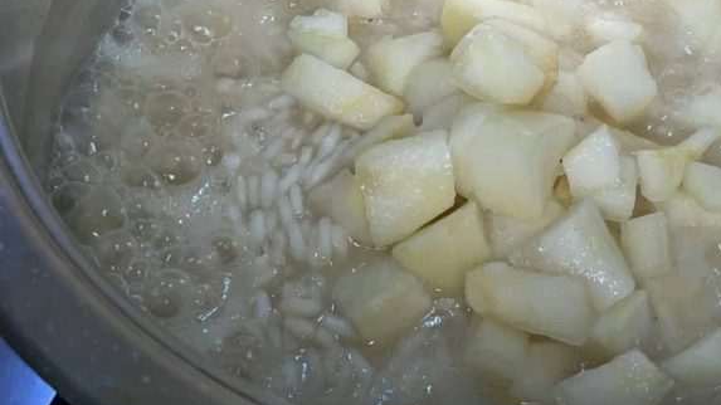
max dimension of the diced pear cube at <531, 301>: 25 millimeters
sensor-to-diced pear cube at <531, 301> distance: 326 millimeters
